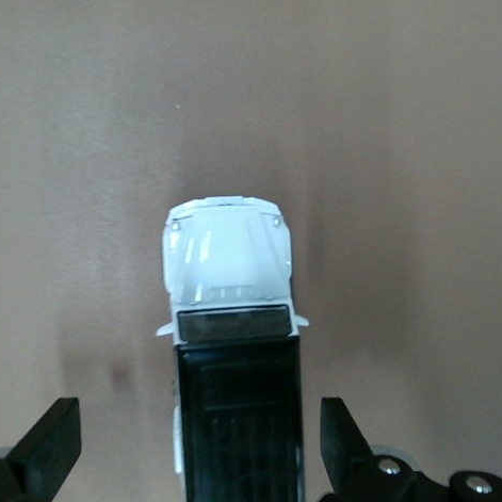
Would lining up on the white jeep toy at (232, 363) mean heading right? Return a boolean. true
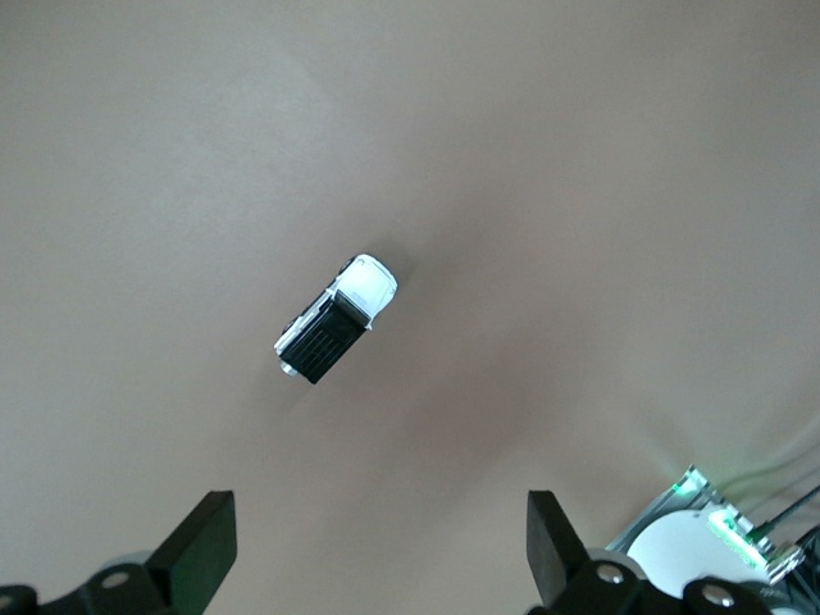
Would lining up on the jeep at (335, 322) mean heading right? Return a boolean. false
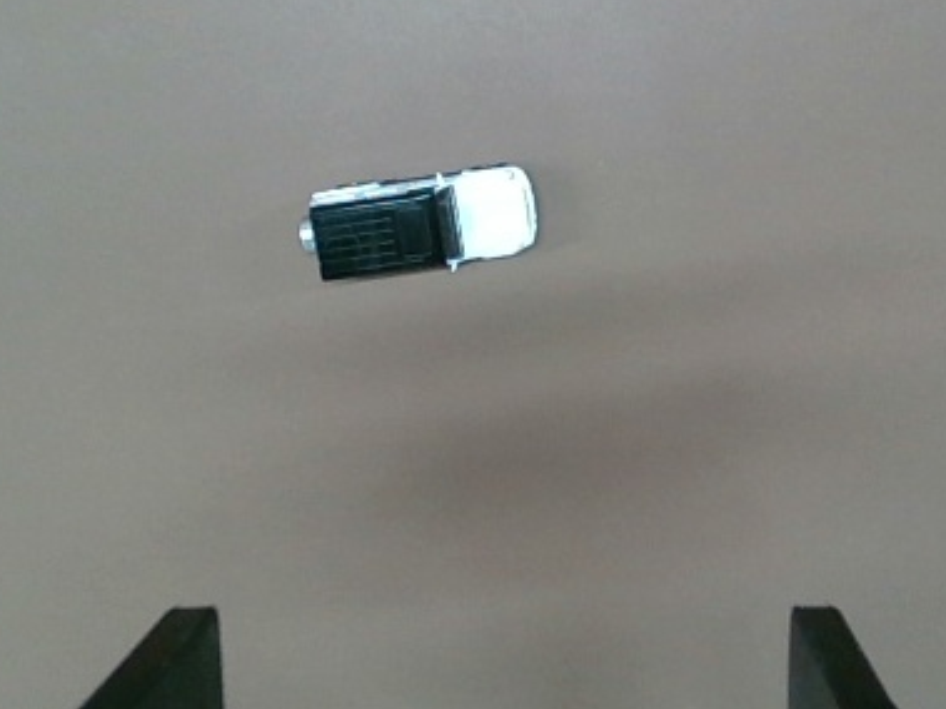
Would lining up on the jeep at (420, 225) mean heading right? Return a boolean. false
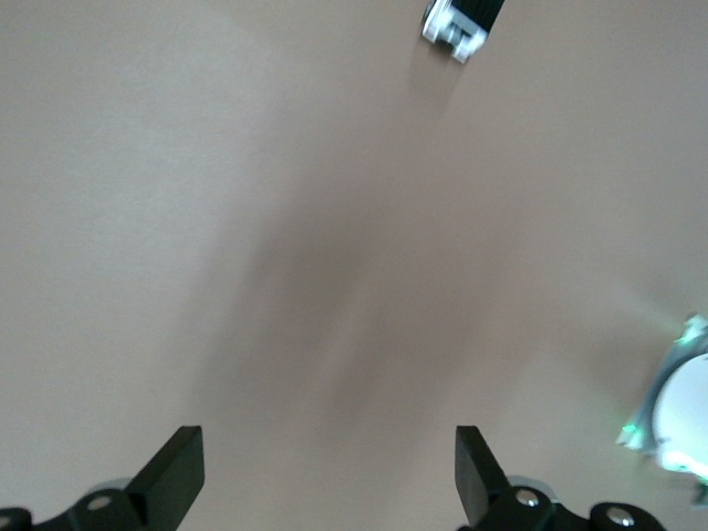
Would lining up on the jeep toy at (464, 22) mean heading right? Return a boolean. true
